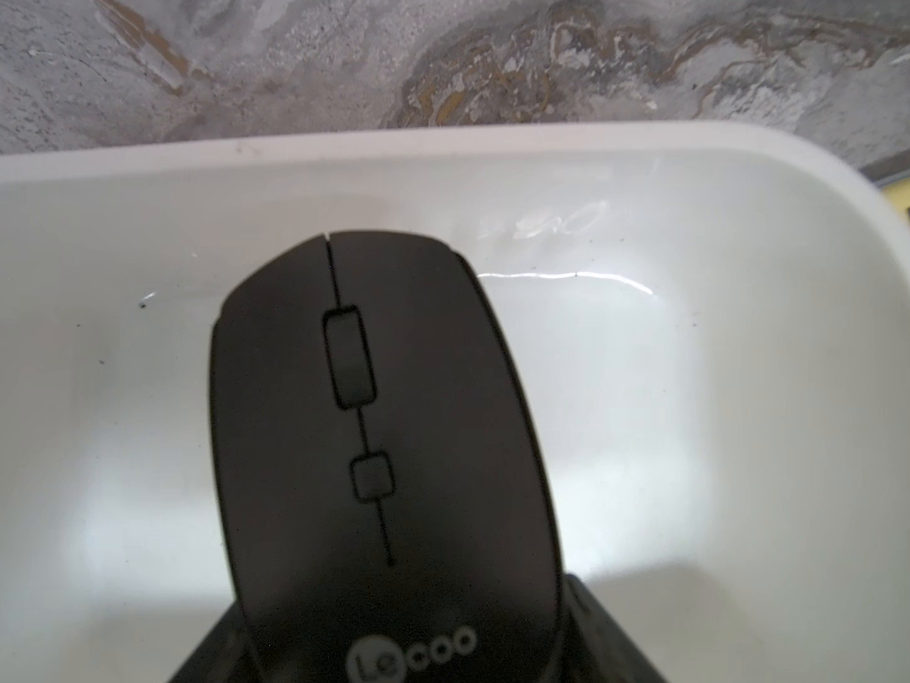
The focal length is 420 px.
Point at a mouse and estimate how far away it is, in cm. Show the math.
Location: (391, 527)
Edges: (219, 506), (541, 459)
Size in pixels = sqrt((541 - 219)**2 + (506 - 459)**2) = 325 px
True size ~ 4.9 cm
Depth = focal length * true size / size in pixels = 420 * 4.9 / 325 = 6.3 cm
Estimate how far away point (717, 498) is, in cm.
14.0
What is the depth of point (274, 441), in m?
0.065
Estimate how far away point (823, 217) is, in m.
0.092
